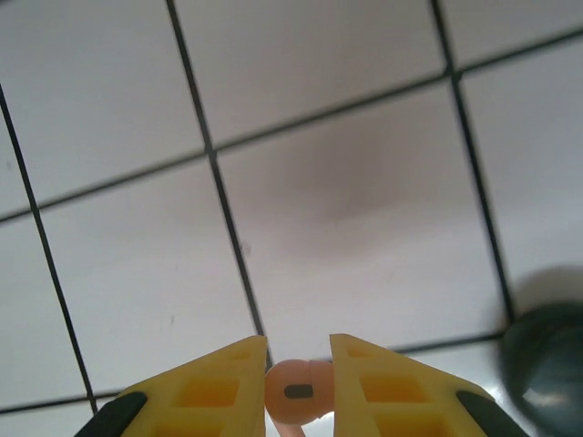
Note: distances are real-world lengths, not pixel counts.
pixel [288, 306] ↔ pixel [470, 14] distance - 131 mm
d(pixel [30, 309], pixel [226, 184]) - 129 mm
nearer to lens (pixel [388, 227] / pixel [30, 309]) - pixel [388, 227]
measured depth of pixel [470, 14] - 127 mm
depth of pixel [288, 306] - 154 mm
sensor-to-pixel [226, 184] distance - 155 mm
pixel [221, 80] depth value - 150 mm
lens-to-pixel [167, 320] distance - 168 mm
